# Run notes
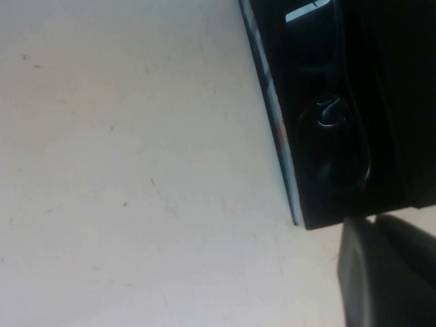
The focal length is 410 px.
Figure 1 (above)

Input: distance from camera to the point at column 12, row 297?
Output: about 283 millimeters
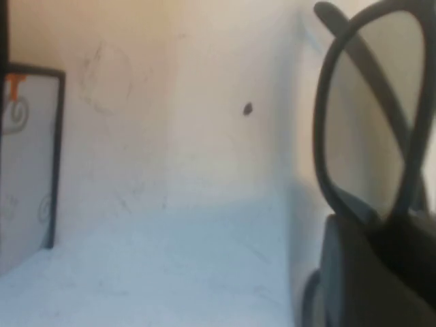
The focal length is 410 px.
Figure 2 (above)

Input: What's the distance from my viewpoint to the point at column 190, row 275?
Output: about 152 millimeters
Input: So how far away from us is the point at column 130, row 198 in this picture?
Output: about 152 millimeters
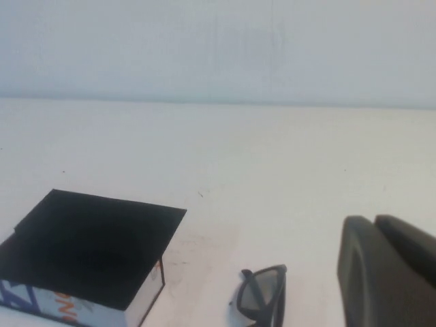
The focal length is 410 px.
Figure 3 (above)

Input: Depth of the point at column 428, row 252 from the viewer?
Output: about 94 millimeters
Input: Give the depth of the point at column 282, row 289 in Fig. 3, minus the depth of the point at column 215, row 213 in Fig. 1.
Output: 106 millimeters
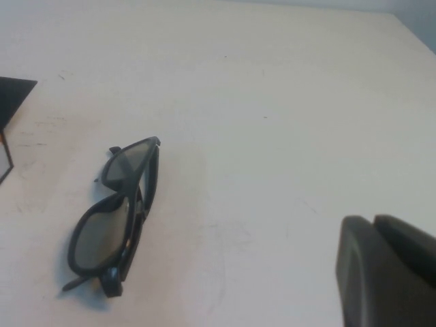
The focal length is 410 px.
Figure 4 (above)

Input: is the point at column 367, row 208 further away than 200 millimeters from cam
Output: yes
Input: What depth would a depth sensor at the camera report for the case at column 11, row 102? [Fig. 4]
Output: about 336 millimeters
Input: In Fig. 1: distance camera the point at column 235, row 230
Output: about 275 millimeters
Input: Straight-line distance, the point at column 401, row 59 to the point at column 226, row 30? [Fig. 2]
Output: about 56 millimeters
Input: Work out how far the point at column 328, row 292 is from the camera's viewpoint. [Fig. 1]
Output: about 269 millimeters
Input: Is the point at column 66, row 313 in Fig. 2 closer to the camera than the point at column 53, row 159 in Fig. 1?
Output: yes
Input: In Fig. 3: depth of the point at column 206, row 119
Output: about 759 millimeters
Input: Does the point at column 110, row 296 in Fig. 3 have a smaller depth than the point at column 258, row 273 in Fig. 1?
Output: no
